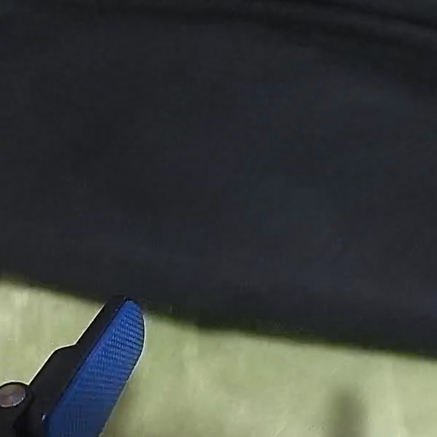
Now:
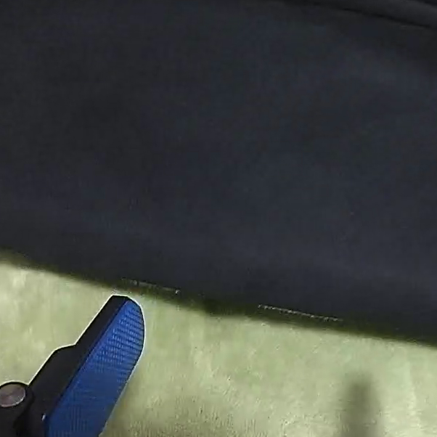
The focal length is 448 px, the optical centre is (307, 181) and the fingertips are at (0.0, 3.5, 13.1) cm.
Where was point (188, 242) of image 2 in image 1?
[181, 262]
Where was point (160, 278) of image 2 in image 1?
[156, 295]
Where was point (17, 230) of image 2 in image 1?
[18, 251]
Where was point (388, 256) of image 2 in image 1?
[372, 273]
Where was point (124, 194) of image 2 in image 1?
[119, 216]
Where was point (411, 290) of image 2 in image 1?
[394, 305]
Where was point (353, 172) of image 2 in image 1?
[339, 191]
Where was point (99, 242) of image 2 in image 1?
[96, 263]
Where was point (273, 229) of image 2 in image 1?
[262, 249]
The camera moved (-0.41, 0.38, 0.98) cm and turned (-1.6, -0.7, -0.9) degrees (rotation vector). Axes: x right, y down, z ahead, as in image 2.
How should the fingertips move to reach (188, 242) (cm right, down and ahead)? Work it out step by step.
Match in image 1: (181, 262)
Lens distortion: small
With the camera's turn undone = (181, 262) rotated by (1.6, 0.7, 0.9) degrees = (186, 247)
Shift in y = 247 − 242 = 5 px, too small to triangulate
Estimated depth ≈ 17.2 cm
Right of the camera = (x − centre x) × depth / focal length = (188 − 307) × 17.2 / 448 = -4.6 cm
Down from the camera = (y − centre y) × depth / focal length = (242 − 181) × 17.2 / 448 = 2.3 cm
Offset = (right, down, depth) − fingertips = (-4.6, 2.3, 17.2) − (0.0, 3.5, 13.1) = (-4.6, -1.2, 4.1) cm
Would closing now pinch that exact spot? no
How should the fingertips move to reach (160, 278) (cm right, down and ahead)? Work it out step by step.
Match in image 1: (156, 295)
Lens distortion: too large to triangulate
Estimated depth ≈ 16.4 cm
Right of the camera ≈ -5.7 cm
Down from the camera ≈ 3.7 cm
Offset = (right, down, depth) − fingertips = (-5.7, 3.7, 16.4) − (0.0, 3.5, 13.1) = (-5.7, 0.2, 3.3) cm
Would closing now pinch that exact spot? no
